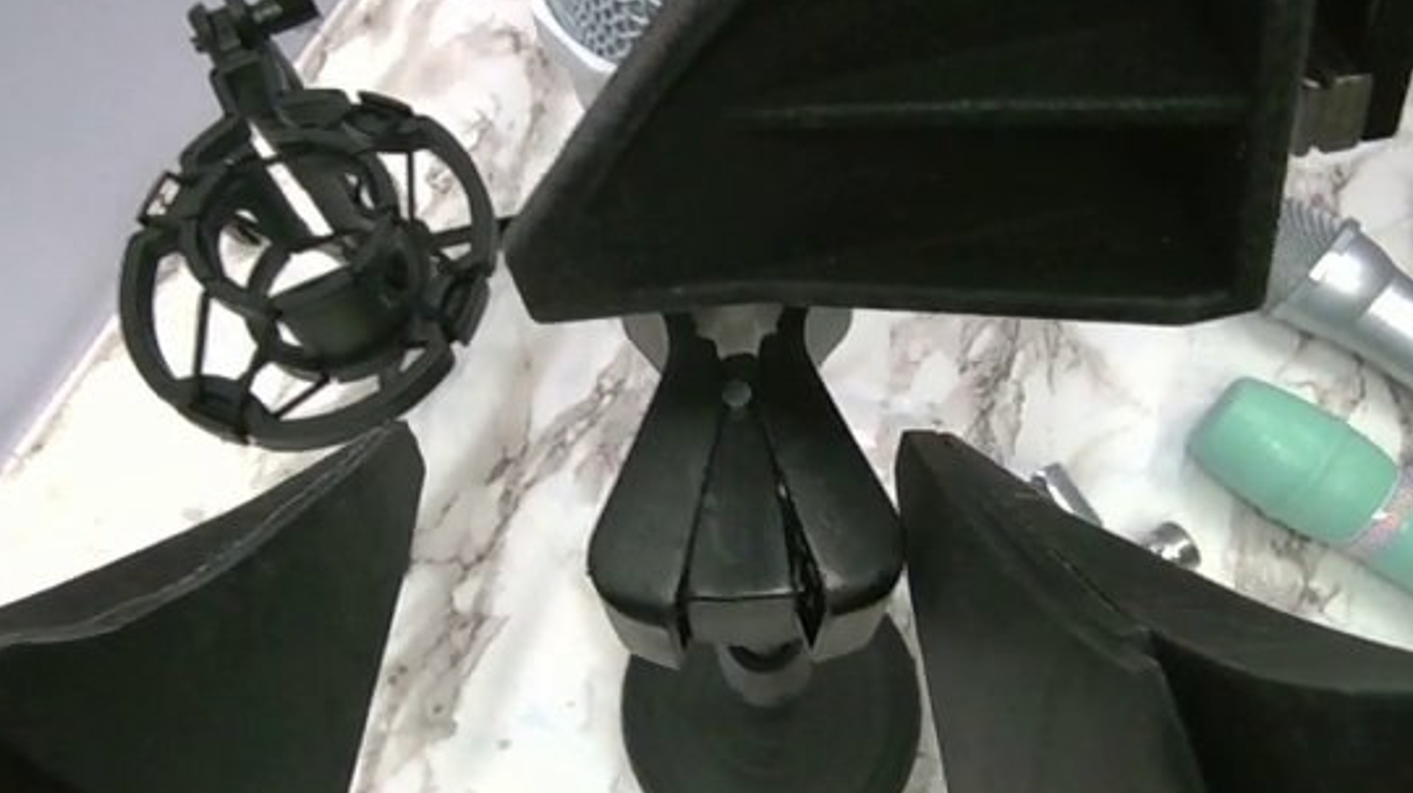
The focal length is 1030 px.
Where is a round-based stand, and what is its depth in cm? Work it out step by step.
Location: (773, 789)
Edges: (637, 774), (919, 731)
Size in the image = √((919 - 637)² + (774 - 731)²) = 285 px
Actual size ≈ 10.2 cm
Depth = focal length · actual size / size in the image = 1030 · 10.2 / 285 = 36.9 cm
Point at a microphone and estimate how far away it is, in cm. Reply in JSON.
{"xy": [1338, 286], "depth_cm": 40.4}
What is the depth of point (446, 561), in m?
0.41
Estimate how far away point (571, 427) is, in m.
0.44
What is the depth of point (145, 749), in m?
0.08
